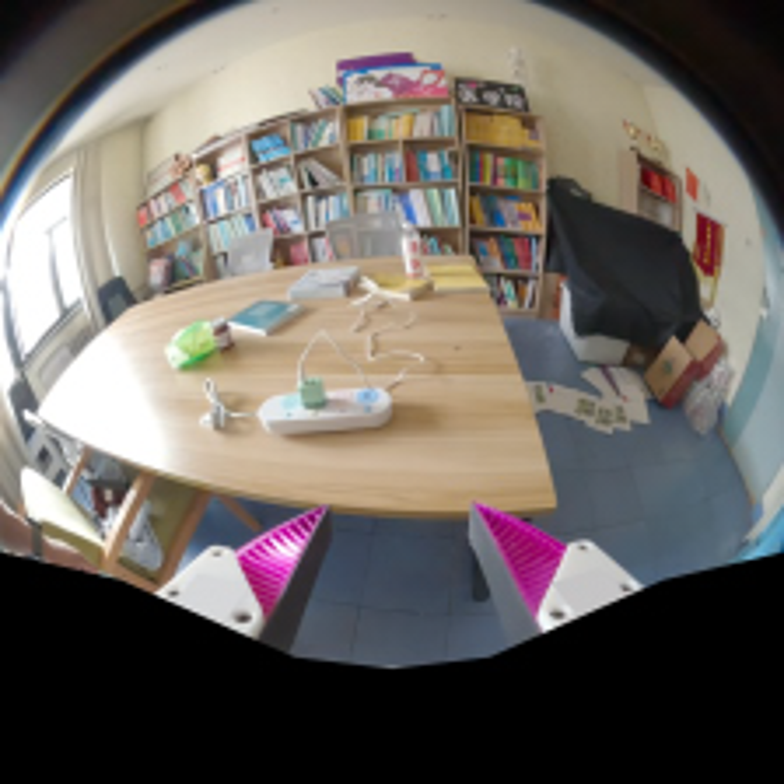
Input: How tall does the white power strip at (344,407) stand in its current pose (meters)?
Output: 0.041
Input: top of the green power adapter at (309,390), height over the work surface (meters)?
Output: 0.082
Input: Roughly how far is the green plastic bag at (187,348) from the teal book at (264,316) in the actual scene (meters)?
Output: 0.280
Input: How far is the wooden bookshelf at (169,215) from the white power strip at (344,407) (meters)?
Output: 3.387
